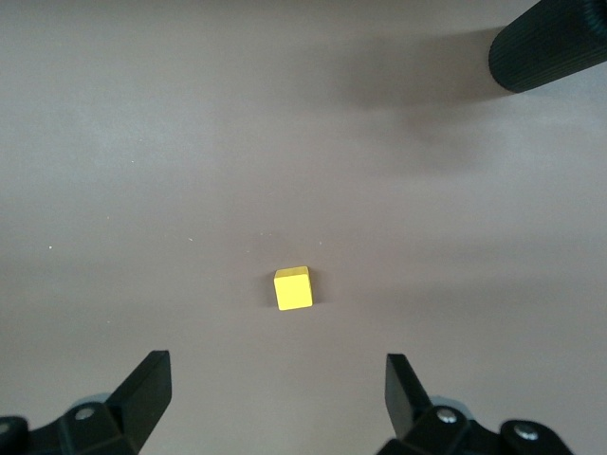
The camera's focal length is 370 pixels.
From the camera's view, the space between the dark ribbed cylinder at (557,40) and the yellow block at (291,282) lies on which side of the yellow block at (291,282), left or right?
Right.
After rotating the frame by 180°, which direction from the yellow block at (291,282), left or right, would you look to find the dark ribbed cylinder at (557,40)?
Left.
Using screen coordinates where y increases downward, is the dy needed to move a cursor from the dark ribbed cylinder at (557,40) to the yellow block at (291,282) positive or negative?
Positive.
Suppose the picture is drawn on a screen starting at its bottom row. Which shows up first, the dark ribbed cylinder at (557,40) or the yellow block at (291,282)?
The yellow block.
